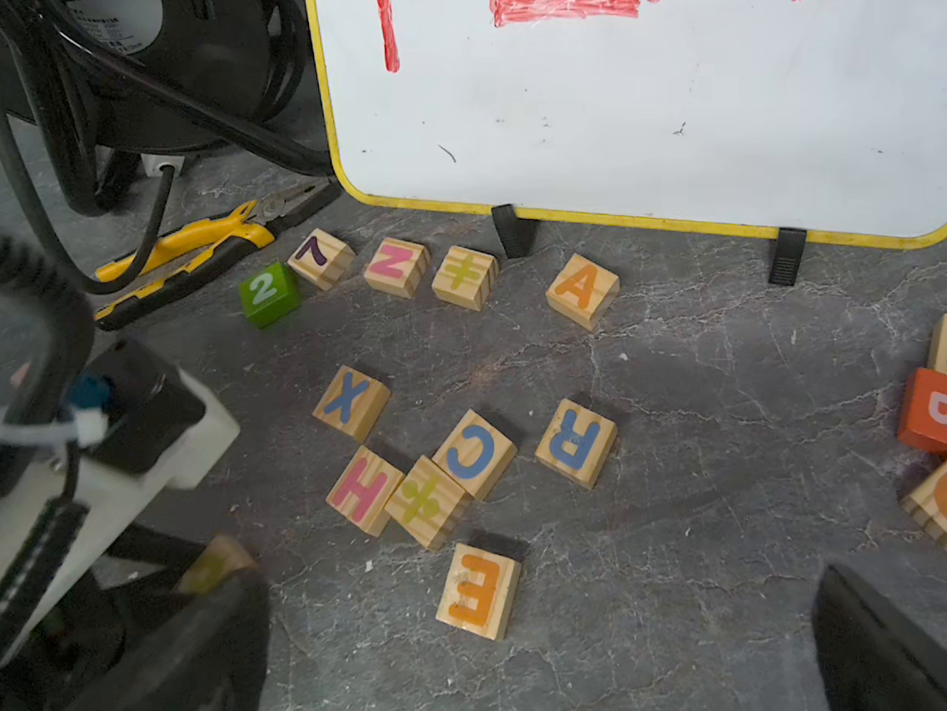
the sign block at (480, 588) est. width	3.1 cm.
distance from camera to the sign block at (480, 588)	24.6 cm.
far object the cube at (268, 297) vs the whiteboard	The cube.
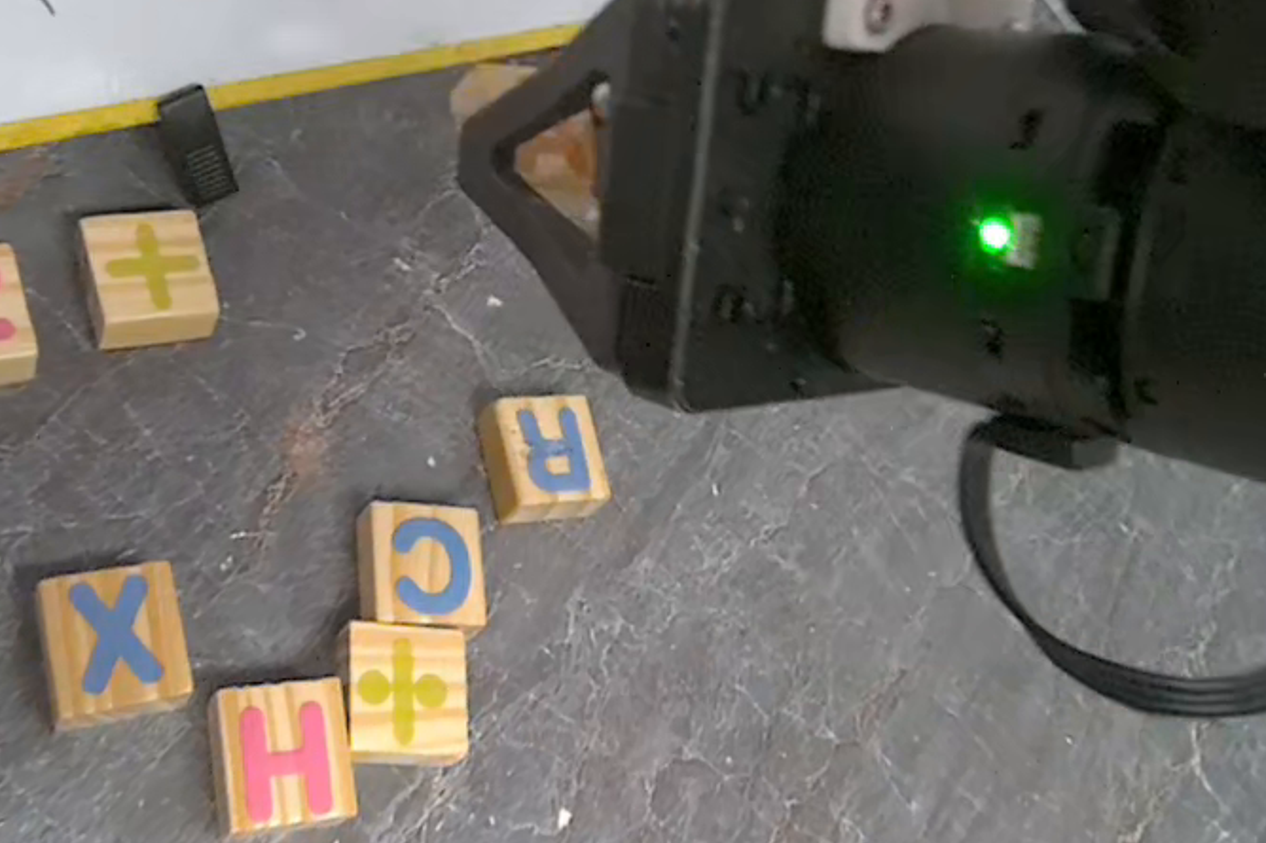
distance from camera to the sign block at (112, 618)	28.3 cm.
